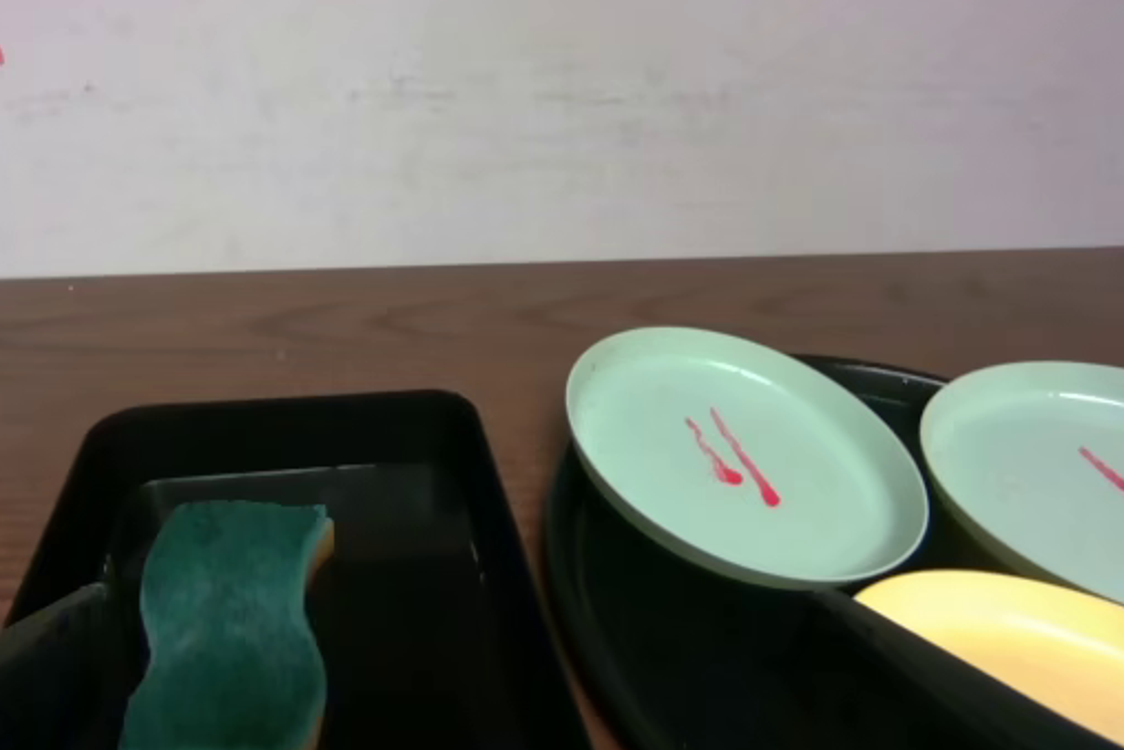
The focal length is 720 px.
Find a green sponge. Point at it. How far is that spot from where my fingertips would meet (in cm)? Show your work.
Where the fingertips would meet: pixel (455, 627), depth ≈ 9.5 cm
Green sponge: pixel (229, 695), depth ≈ 23.8 cm
Forward = object depth − fingertip depth = 23.8 − 9.5 = 14.3 cm
Right of the fingertips ≈ -7.7 cm
Down from the fingertips ≈ 7.4 cm
Straight-line distance = √(forward² + right² + down²) = √(14.3² + (-7.7)² + 7.4²) = 17.8 cm
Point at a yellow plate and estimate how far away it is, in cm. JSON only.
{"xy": [1069, 647], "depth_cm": 29.3}
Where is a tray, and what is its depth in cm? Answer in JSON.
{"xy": [746, 678], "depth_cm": 28.1}
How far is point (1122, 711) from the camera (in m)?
0.271
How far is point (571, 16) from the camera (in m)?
0.543
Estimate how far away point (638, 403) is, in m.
0.400
